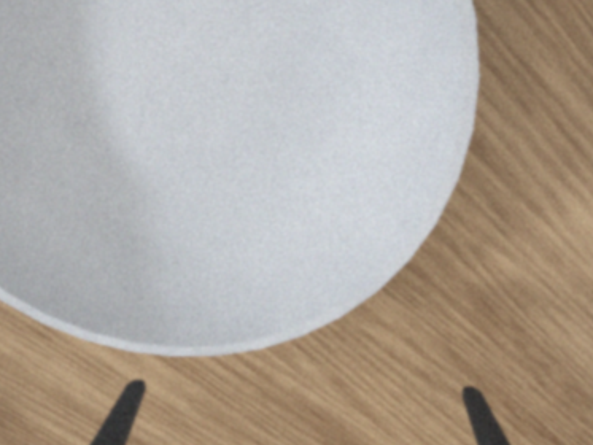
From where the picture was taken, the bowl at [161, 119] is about 0.151 metres away.
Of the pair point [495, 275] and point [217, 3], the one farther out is point [495, 275].
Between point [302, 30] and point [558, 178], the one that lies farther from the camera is point [558, 178].
